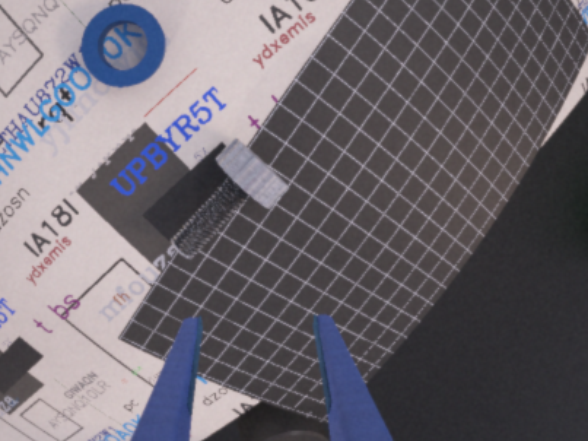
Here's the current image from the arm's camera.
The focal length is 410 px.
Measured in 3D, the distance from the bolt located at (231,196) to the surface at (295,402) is 230 millimetres.
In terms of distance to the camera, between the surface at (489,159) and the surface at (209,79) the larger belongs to the surface at (489,159).
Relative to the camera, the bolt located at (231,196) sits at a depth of 263 millimetres.
